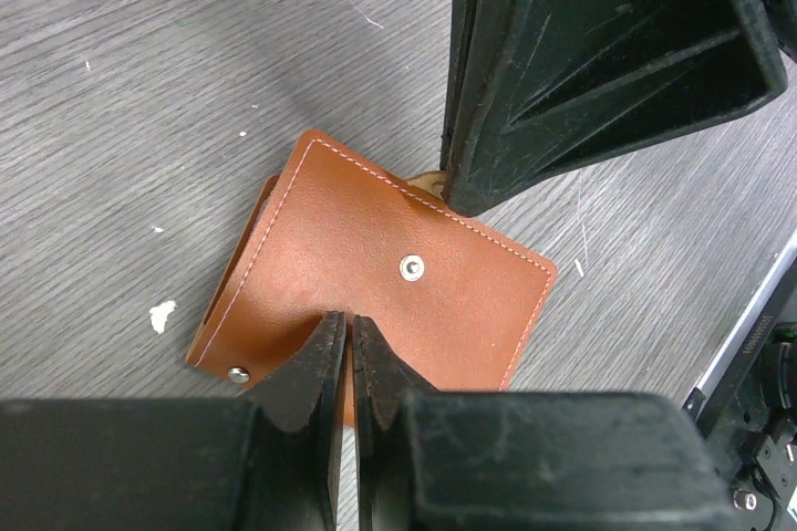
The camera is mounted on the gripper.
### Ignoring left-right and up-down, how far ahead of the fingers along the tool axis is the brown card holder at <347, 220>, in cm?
2.7 centimeters

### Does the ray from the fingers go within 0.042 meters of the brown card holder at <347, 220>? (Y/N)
Y

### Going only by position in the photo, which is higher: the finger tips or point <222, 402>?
the finger tips

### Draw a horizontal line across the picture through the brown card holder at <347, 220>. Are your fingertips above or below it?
below

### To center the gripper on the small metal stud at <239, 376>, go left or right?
left

